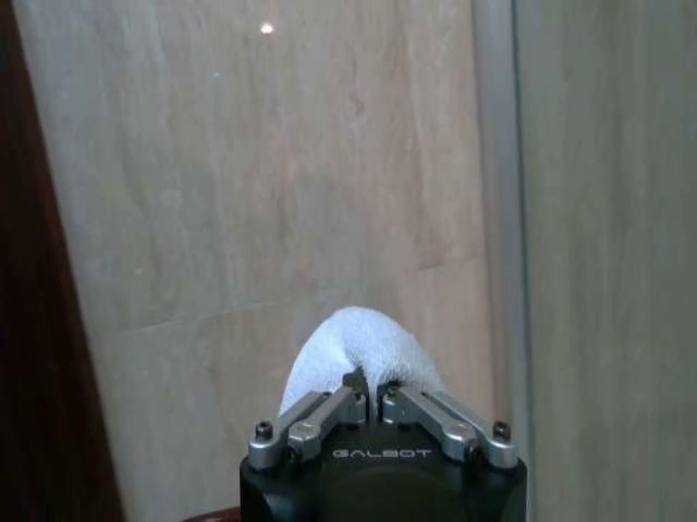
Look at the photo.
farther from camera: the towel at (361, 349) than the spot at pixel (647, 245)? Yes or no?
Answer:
No.
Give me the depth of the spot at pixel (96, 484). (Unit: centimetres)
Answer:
Roughly 41.3 cm.
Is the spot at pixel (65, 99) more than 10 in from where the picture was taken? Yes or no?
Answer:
Yes.
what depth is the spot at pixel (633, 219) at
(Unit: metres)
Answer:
Roughly 0.420 m.
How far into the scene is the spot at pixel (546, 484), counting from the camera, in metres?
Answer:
Roughly 0.463 m.
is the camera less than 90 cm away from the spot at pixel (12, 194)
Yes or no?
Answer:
Yes.
